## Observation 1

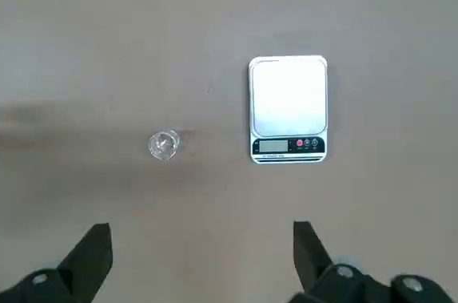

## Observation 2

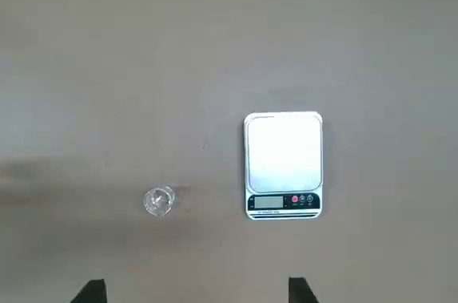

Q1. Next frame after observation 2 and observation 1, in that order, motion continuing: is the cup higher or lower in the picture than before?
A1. higher

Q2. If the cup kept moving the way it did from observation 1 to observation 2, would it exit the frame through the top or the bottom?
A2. the bottom

